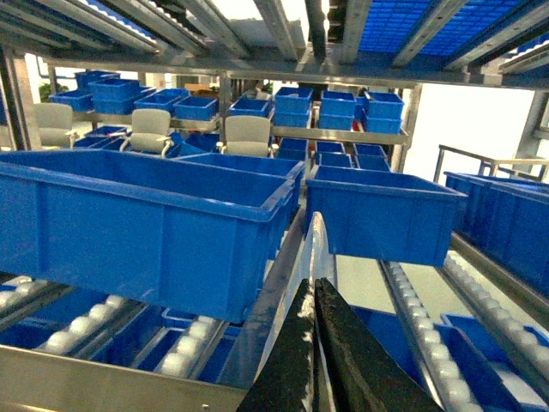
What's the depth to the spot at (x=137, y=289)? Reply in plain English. About 48.7 centimeters from the camera.
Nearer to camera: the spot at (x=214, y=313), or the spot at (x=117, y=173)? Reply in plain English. The spot at (x=214, y=313) sits closer.
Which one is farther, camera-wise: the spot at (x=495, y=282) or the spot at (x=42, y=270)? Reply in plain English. My answer is the spot at (x=495, y=282).
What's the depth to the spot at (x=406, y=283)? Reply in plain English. Looks like 72.5 centimeters.
